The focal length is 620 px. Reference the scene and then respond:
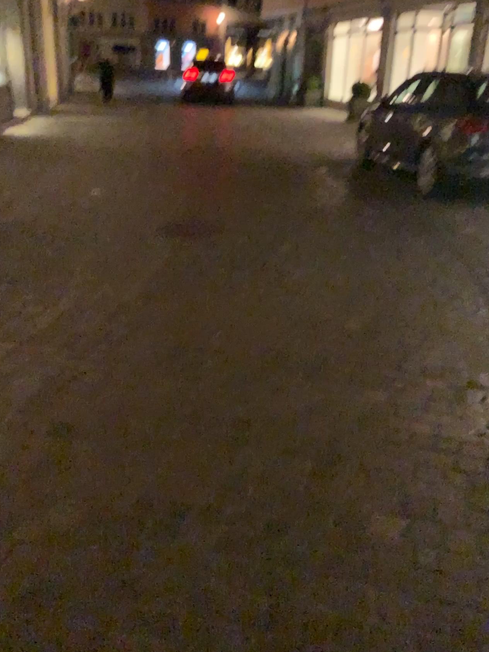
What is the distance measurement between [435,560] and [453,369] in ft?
4.82

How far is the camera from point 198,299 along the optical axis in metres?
3.86

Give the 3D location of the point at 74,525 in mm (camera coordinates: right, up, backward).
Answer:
(-522, -612, -1925)

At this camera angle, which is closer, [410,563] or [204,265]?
[410,563]

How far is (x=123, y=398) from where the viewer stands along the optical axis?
2695mm

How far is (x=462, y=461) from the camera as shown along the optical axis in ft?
7.79

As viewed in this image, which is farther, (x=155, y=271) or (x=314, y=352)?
(x=155, y=271)

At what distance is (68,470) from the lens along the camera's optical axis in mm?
2195

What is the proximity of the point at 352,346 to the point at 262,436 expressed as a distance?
1050 mm

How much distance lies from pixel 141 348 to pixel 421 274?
2389 millimetres

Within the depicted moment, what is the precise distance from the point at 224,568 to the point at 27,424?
1.10 meters

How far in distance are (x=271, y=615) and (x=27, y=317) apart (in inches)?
96.3

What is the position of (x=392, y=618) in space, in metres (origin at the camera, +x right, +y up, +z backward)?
(0.39, -0.77, -1.65)

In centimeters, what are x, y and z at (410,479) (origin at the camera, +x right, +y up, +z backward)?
(60, -55, -224)

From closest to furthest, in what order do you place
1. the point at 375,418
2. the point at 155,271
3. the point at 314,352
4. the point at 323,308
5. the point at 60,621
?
1. the point at 60,621
2. the point at 375,418
3. the point at 314,352
4. the point at 323,308
5. the point at 155,271

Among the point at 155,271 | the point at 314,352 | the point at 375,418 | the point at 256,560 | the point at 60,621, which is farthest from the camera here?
the point at 155,271

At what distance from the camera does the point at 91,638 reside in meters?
1.55

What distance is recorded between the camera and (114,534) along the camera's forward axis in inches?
74.8

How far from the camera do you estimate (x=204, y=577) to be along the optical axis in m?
1.75

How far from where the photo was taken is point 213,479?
217 cm

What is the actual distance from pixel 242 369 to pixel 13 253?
2545 mm

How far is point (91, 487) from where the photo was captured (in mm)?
2104
